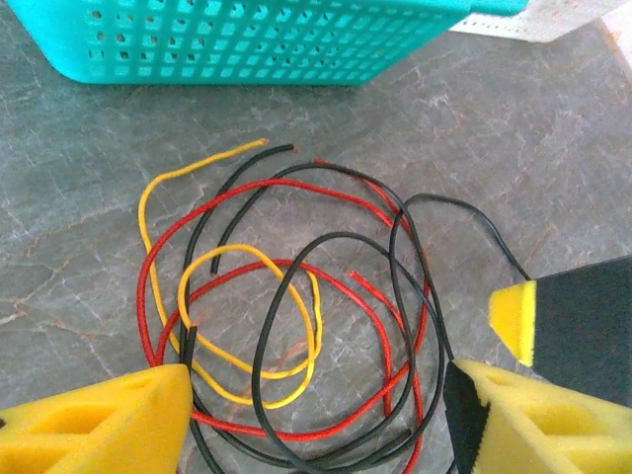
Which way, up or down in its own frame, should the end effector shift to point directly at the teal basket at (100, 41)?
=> up
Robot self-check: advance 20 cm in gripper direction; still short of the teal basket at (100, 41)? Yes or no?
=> no
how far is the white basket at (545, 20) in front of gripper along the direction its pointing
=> 33.2 cm
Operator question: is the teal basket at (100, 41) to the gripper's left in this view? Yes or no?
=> yes
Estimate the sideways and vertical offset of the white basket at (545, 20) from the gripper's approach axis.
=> right: 20.5 cm, up: 9.8 cm
